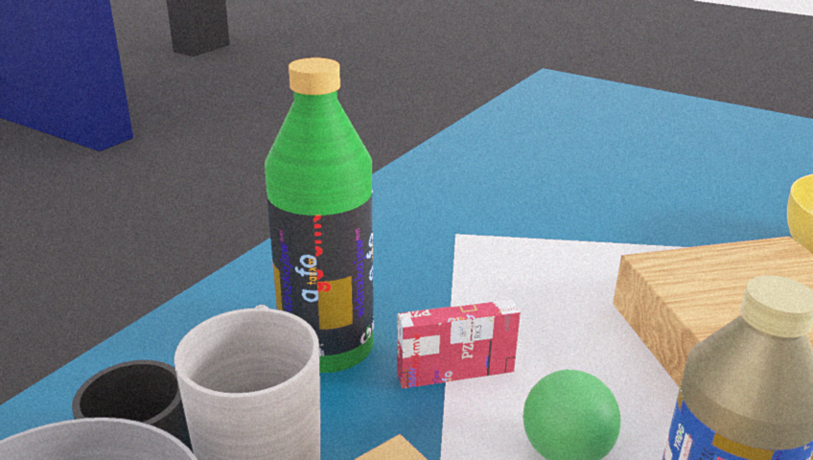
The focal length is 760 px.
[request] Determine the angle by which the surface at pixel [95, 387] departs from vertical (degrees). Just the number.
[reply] 1
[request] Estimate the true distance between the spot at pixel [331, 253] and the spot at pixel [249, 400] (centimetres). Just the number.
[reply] 14
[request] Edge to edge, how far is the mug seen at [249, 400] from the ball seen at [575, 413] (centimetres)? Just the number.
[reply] 12
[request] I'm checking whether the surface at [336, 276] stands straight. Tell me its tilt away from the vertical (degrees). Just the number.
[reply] 0
